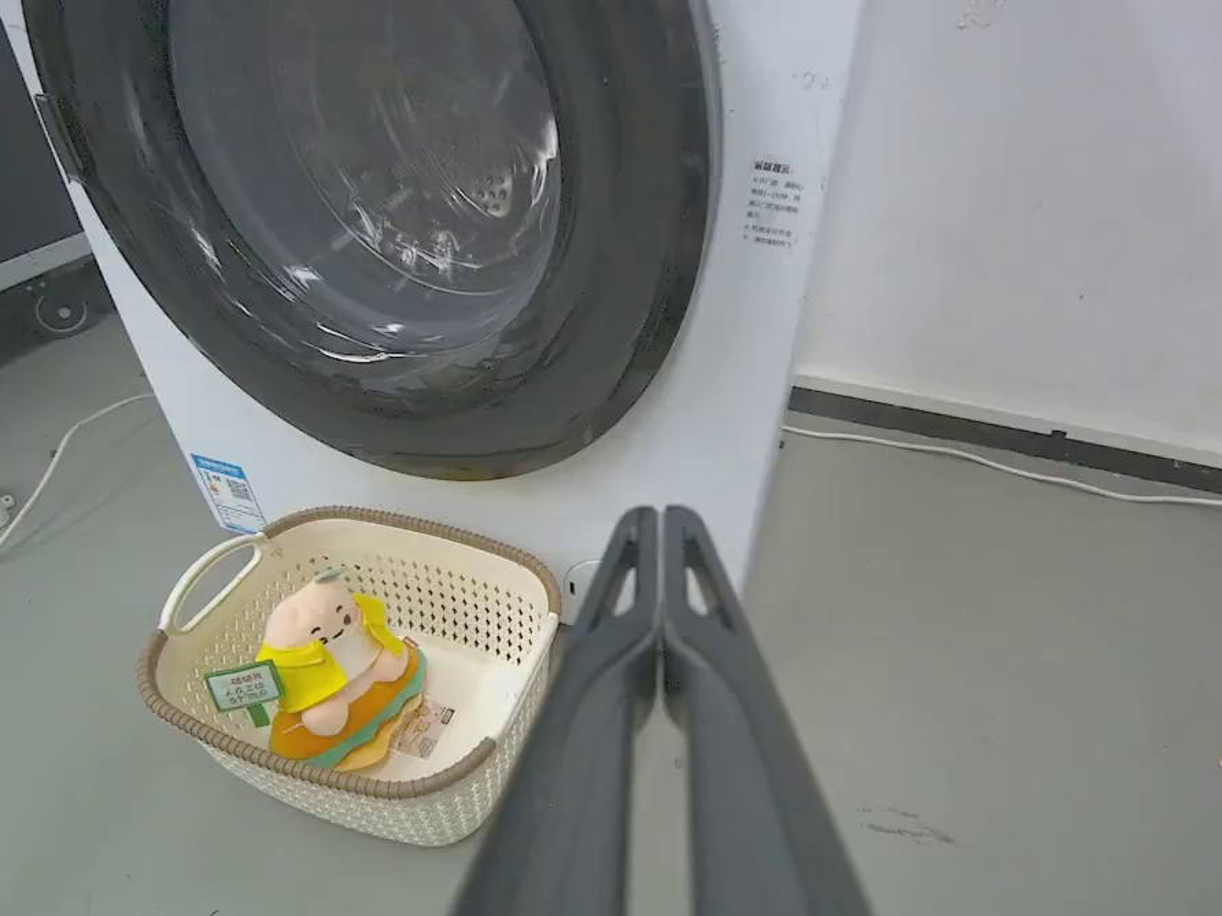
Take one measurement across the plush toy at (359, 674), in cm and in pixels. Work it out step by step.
Physical size ≈ 13.7 cm
Edges: (261, 650), (419, 689)
Size in the image = √((419 - 261)² + (689 - 650)²) = 163 px
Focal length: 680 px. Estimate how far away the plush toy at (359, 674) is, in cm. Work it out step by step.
Depth = focal length · physical size / size in the image = 680 · 13.7 / 163 = 57.2 cm
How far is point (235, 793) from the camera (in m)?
0.582
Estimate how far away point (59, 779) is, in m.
0.583
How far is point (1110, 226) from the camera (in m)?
0.798
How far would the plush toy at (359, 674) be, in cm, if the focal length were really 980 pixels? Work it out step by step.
Depth = focal length · physical size / size in the image = 980 · 13.7 / 163 = 82.4 cm
